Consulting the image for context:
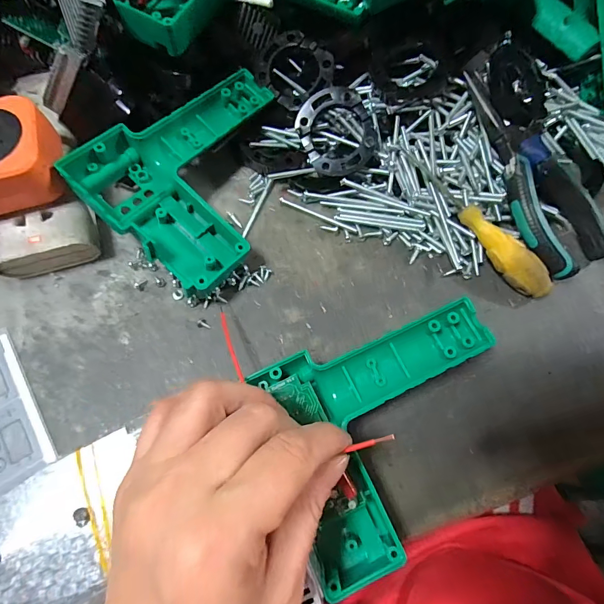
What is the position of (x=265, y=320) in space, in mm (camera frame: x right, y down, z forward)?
(-25, 13, 253)

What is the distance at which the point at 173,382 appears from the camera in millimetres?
235

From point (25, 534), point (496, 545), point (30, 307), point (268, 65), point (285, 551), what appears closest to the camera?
point (285, 551)

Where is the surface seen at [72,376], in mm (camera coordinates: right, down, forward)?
(-145, 47, 236)

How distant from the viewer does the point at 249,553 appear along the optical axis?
11.4 cm

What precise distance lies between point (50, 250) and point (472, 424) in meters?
0.29

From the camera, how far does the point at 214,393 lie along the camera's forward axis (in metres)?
0.15

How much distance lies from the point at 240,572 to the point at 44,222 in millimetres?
239

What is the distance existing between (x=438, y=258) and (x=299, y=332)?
0.375 feet

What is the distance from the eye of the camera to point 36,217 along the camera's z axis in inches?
9.58

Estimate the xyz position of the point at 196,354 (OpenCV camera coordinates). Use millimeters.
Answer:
(-69, 34, 243)

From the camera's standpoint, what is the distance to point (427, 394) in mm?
237

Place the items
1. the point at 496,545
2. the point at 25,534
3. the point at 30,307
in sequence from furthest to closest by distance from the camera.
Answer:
the point at 496,545 > the point at 30,307 > the point at 25,534

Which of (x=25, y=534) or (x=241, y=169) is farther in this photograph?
(x=241, y=169)

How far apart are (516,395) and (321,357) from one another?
12.8 centimetres

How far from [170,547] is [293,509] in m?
0.05

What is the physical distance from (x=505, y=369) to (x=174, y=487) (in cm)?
21.5

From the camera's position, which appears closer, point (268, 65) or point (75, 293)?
point (75, 293)

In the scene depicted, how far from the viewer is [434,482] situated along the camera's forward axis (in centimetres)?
22.0

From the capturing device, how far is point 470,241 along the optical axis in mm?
265

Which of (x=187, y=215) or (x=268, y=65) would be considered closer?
(x=187, y=215)

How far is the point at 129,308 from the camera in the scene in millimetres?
252

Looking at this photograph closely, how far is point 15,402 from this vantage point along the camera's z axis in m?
0.23
